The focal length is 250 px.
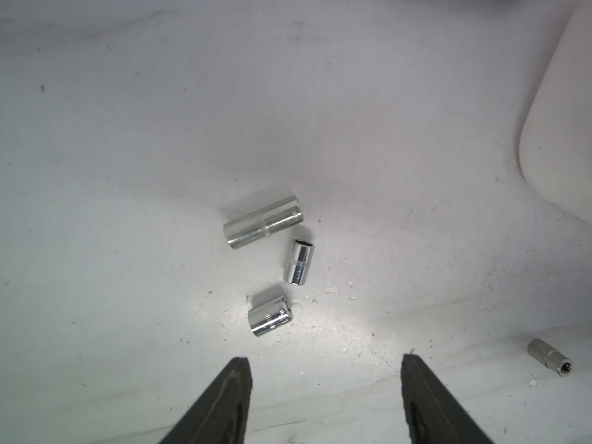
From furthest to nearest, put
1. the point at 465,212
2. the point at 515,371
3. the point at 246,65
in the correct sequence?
1. the point at 515,371
2. the point at 465,212
3. the point at 246,65

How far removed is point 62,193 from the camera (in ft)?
0.512

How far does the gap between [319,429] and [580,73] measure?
28.4 cm

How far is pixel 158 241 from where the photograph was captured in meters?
0.164

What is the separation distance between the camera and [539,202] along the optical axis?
0.582 ft

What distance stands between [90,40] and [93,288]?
132 millimetres

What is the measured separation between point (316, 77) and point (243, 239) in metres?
0.103

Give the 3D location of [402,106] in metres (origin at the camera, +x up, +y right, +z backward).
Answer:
(0.071, 0.070, -0.160)

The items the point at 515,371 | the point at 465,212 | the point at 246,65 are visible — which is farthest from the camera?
the point at 515,371

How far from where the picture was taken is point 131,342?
0.174 meters

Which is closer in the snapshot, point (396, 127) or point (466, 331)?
point (396, 127)

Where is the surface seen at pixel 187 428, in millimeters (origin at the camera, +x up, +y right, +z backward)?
(-47, -26, -65)

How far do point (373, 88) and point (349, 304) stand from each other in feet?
0.452

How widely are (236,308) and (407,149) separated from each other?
0.502ft

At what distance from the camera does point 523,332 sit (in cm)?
19.8

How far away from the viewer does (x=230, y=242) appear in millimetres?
159

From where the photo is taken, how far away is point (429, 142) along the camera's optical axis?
0.165 metres

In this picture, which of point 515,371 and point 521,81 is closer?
point 521,81

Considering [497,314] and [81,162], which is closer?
[81,162]

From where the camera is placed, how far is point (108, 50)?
0.478 feet

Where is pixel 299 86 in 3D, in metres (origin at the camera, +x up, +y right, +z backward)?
(0.077, 0.003, -0.154)

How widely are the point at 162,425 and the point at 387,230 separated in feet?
0.669

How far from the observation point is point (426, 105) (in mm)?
161
